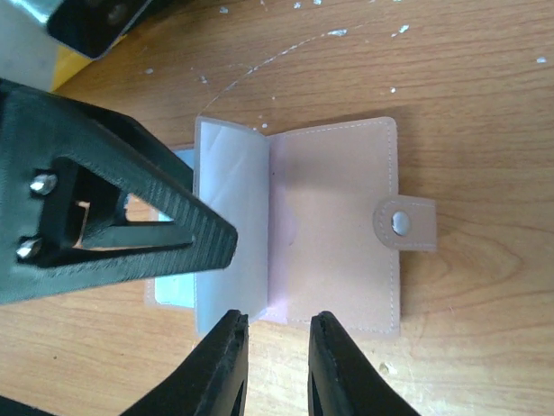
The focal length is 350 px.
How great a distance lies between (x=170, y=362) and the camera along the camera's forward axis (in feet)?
0.74

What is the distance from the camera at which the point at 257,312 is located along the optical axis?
18.5cm

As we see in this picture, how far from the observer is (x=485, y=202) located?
162 mm

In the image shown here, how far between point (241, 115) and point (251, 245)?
84 mm

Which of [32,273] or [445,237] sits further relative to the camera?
[445,237]

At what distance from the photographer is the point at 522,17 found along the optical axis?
0.16 metres

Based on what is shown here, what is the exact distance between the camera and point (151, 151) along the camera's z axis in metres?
0.16

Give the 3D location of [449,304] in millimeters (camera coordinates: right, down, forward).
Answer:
(81, 45, 165)

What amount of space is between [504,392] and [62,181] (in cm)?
19.6

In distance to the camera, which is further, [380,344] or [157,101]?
[157,101]

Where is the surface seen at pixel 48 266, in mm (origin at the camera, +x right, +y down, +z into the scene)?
(-73, 19, 111)

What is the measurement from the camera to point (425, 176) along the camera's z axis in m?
0.17

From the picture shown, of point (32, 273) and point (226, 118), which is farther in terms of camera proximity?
point (226, 118)

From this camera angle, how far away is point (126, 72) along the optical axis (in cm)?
25.9

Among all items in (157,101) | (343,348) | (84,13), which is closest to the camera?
(343,348)

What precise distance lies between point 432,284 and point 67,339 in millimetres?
260

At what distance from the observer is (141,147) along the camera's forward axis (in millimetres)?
163

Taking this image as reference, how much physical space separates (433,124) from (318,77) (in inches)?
2.68

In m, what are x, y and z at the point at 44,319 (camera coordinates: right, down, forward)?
(-0.183, 0.088, 0.276)

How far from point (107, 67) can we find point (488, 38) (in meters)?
0.25

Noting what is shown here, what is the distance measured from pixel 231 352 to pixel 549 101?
0.17 meters

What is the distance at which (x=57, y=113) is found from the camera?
0.333 ft

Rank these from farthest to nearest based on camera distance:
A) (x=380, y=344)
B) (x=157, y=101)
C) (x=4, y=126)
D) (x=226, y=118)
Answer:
1. (x=157, y=101)
2. (x=226, y=118)
3. (x=380, y=344)
4. (x=4, y=126)
